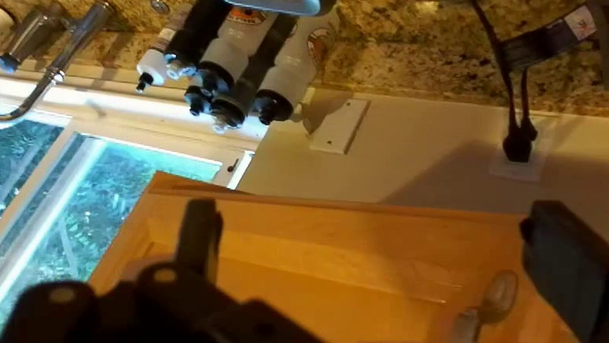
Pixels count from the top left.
As for pixel <30, 338> and pixel <579, 120>, the farther away is pixel <579, 120>.
Looking through the camera, pixel <533, 268> is about 16 centimetres away.
Going straight from pixel <254, 156> to pixel <533, 268> covers 89 centimetres.
Pixel <580, 303> lies at roughly 14 centimetres from the camera.
